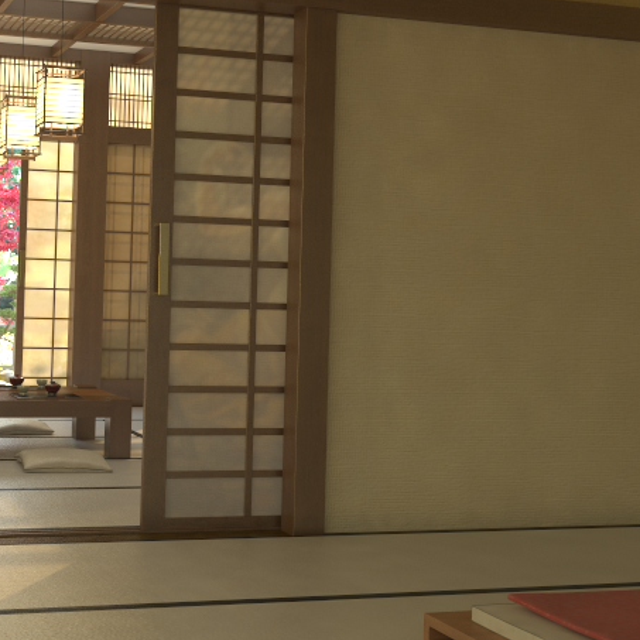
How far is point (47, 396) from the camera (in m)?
7.49
